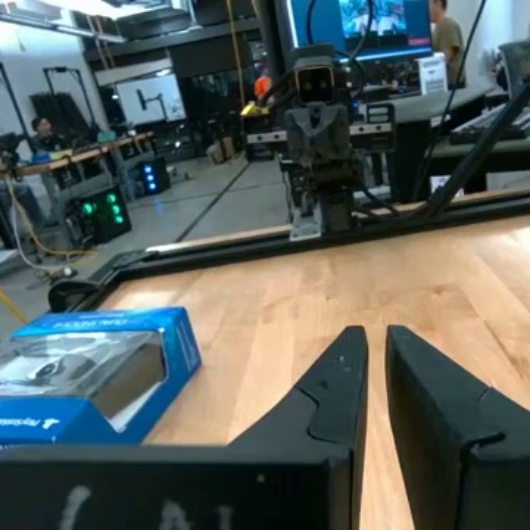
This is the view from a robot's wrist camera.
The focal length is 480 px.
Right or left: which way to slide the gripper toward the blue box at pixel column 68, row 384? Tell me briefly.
Pretty sure it's left.
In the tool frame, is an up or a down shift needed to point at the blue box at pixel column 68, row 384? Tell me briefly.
The gripper should go down.
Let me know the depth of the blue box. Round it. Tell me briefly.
Roughly 36 centimetres.
